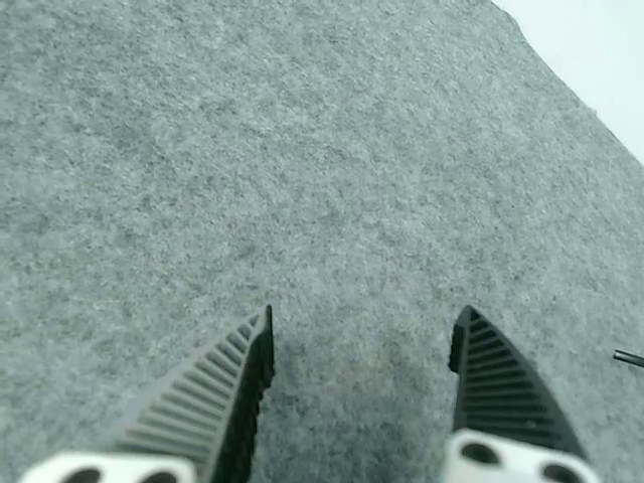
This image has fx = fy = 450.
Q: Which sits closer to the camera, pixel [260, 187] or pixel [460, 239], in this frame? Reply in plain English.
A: Pixel [260, 187], it seems.
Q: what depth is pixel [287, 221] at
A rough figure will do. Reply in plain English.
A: It's roughly 8 inches from the lens.
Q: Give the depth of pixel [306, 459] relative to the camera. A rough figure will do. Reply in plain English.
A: I'd estimate 7 inches.
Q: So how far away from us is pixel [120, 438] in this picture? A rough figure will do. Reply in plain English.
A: Its depth is about 3 inches.
